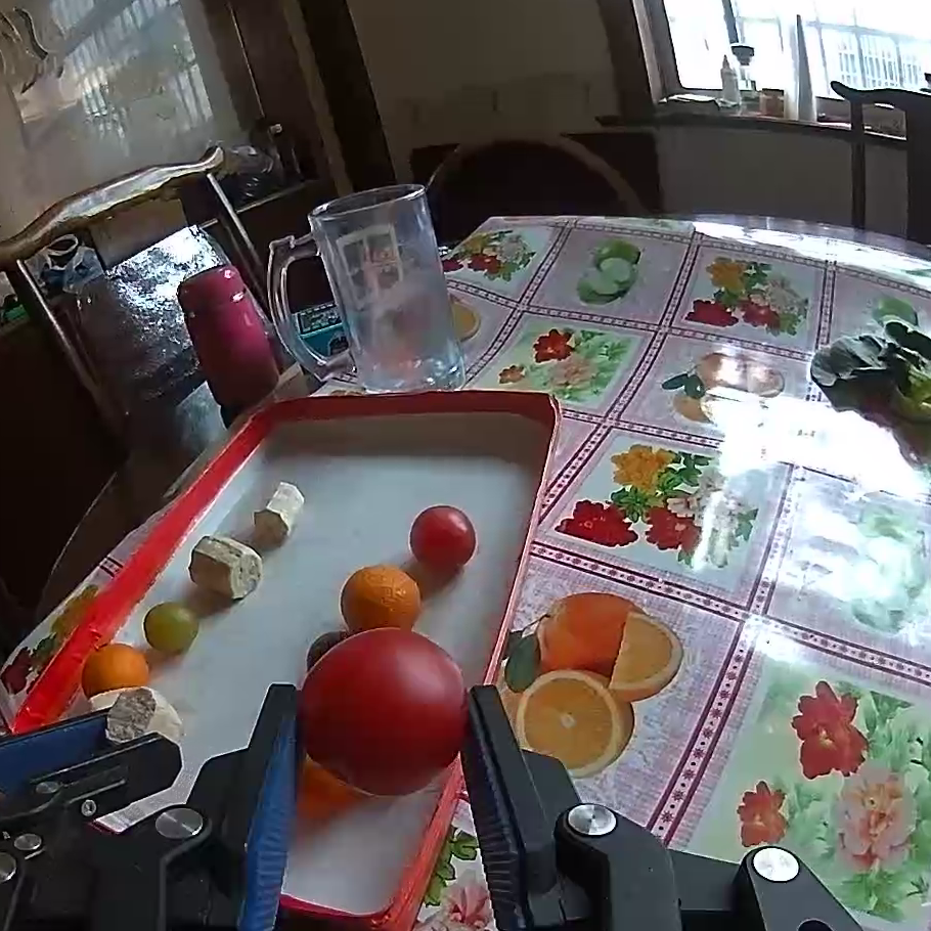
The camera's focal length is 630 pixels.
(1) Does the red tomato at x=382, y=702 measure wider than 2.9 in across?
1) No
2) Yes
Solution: 1) No
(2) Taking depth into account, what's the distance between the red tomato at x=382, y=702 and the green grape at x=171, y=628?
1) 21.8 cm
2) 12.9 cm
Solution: 1) 21.8 cm
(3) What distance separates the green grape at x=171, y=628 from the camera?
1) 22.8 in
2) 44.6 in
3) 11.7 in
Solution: 3) 11.7 in
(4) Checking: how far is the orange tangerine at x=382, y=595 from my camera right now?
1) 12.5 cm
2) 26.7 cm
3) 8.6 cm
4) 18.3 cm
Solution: 2) 26.7 cm
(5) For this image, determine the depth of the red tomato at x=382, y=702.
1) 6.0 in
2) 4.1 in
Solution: 2) 4.1 in
